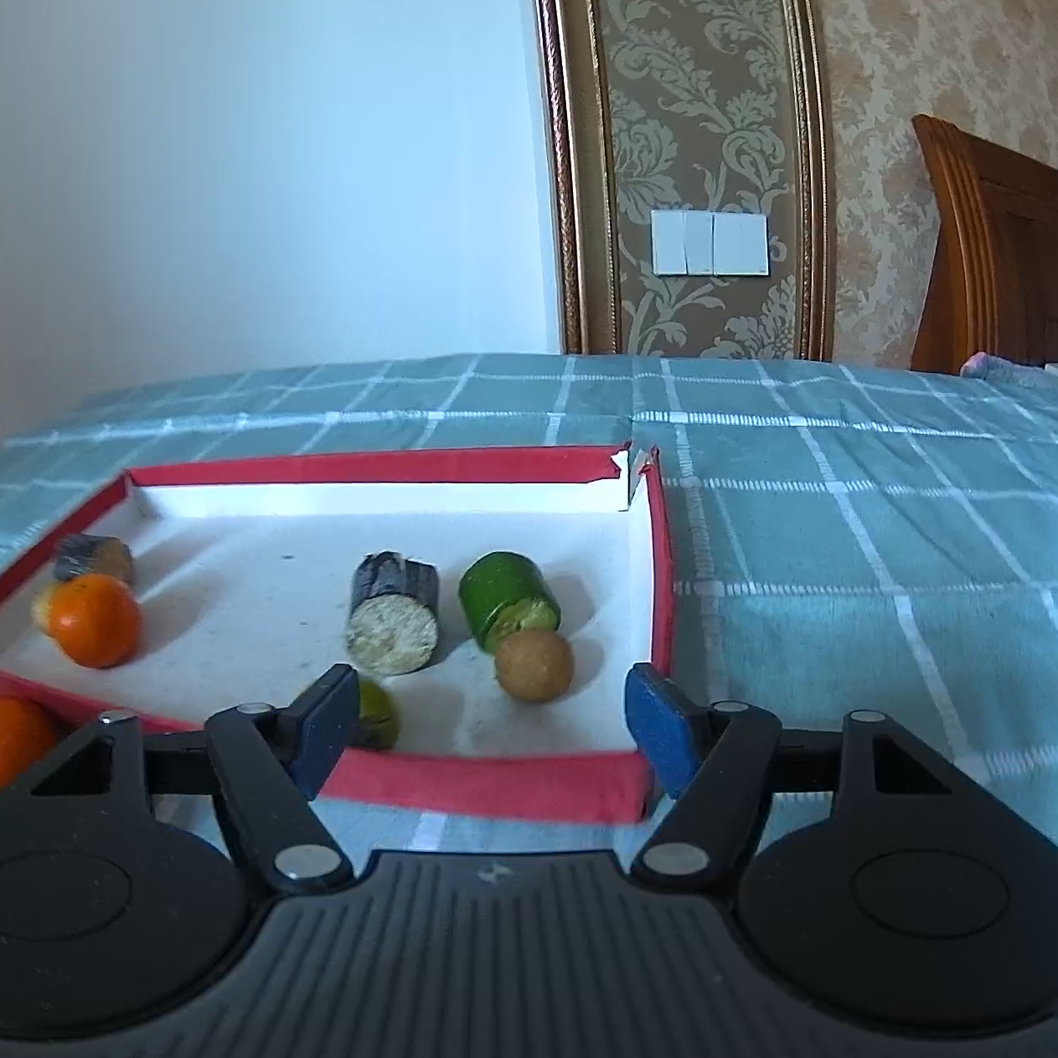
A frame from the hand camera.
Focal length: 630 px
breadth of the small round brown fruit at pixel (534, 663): 0.026 m
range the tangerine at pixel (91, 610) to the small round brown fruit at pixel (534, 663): 0.182 m
